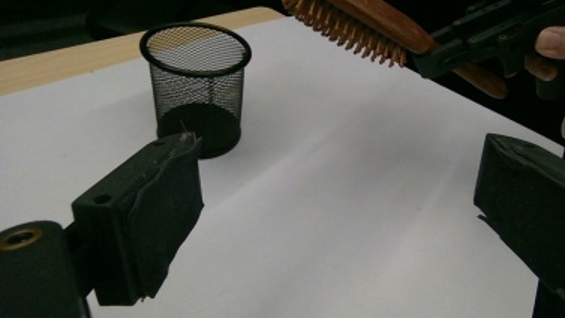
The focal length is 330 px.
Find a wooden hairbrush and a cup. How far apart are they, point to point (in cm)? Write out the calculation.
Wooden hairbrush: pixel (330, 3), depth: about 24.9 cm
Cup: pixel (197, 54), depth: about 32.2 cm
Gap in the image plane: about 13.1 cm
Depth gap = 32.2 - 24.9 = 7.3 cm
Total distance = sqrt(gap in the image plane^2 + depth gap^2) = sqrt(13.1^2 + 7.3^2) = 15.0 cm
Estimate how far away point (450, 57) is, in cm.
27.5
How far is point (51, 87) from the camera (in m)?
0.34
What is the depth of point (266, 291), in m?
0.24
